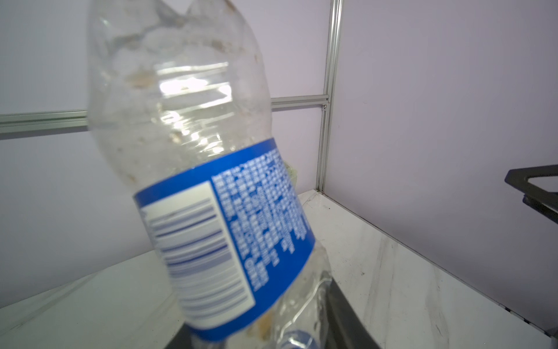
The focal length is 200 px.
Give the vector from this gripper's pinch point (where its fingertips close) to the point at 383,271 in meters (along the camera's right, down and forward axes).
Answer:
(0.304, 0.207, 0.446)

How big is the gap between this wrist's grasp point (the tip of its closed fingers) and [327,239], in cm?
60.5

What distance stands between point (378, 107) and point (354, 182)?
0.289 meters

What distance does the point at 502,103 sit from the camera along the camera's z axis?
43.6 centimetres

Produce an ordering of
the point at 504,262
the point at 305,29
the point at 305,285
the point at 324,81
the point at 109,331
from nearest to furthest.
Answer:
the point at 305,285
the point at 109,331
the point at 504,262
the point at 305,29
the point at 324,81

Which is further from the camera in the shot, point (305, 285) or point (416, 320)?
point (416, 320)

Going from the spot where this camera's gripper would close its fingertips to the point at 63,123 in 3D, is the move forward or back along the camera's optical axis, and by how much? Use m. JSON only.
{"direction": "forward", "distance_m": 0.330}

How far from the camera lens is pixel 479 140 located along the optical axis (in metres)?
0.478

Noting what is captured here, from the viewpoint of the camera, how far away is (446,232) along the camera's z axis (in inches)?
22.78

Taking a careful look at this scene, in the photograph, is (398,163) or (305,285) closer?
(305,285)

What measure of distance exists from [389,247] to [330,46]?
696 mm

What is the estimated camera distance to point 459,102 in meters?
0.495

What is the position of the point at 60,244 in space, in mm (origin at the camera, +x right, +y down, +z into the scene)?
(-548, 175, 503)

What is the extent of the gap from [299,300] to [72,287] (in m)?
0.728

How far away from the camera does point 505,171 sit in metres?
0.454

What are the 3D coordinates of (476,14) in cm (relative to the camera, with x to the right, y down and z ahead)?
(45.5, -32.8, 43.9)

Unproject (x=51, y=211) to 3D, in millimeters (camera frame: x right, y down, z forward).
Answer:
(-538, 90, 473)

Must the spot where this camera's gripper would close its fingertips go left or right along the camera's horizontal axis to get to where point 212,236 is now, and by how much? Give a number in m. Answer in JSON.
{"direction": "left", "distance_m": 0.017}

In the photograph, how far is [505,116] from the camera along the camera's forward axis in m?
0.435

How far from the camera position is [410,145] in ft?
1.998

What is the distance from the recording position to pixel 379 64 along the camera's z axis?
0.634 metres

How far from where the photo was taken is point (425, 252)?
0.639 m

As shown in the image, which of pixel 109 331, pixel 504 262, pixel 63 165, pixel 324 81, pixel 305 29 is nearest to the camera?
pixel 109 331

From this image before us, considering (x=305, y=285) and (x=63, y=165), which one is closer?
(x=305, y=285)

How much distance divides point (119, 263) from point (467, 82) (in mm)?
1052

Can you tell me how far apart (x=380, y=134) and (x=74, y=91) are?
847 millimetres

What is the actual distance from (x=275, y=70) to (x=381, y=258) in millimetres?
648
